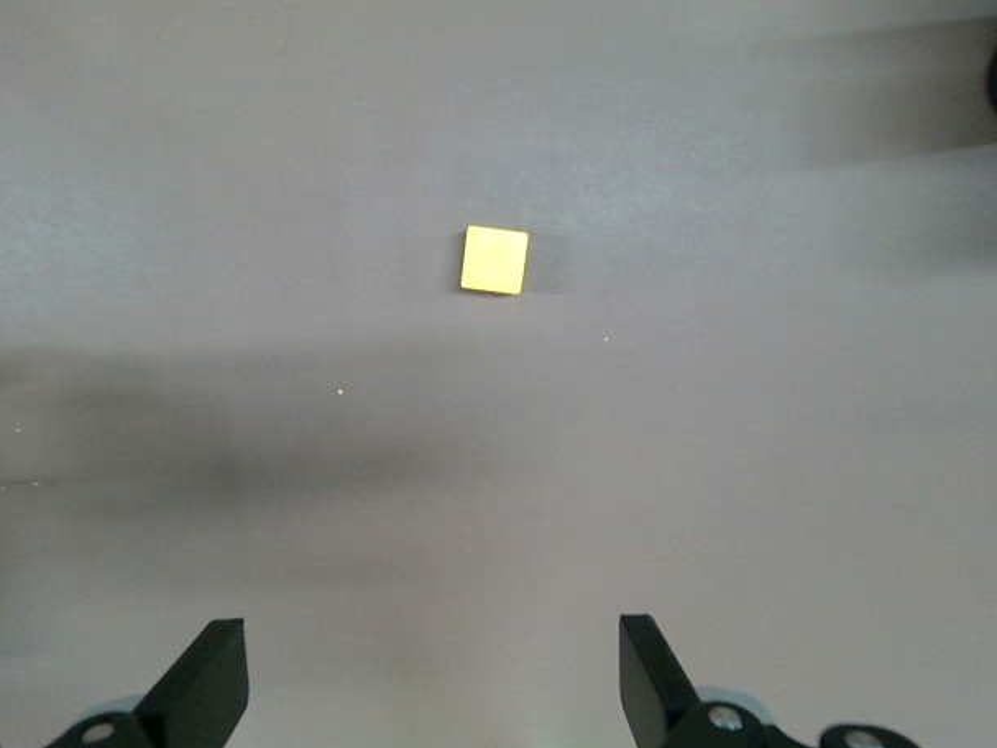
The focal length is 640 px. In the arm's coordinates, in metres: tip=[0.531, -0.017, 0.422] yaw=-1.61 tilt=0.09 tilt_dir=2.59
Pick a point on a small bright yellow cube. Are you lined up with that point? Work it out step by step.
Small bright yellow cube: pixel (495, 253)
Going straight down, the gripper lands at: (478, 372)
Error right in the image ≈ 0.016 m
Error up in the image ≈ 0.105 m
Image right, in the arm's axes = (cos(yaw), sin(yaw)) = (cos(-1.61), sin(-1.61)) = (-0.039, -0.999)
Image up, in the arm's axes = (-sin(yaw), cos(yaw)) = (0.999, -0.039)
Move = error right * image right + error up * image up = 0.016 * (-0.039, -0.999) + 0.105 * (0.999, -0.039) = (0.104, -0.020) m
New position = tip + move = (0.531, -0.017) + (0.104, -0.020) = (0.635, -0.037) m
Distance to move = sqrt(0.104^2 + (-0.020)^2) = 0.106 m
Lined up (within 0.02 m)? 0.106 >= 0.02, so no
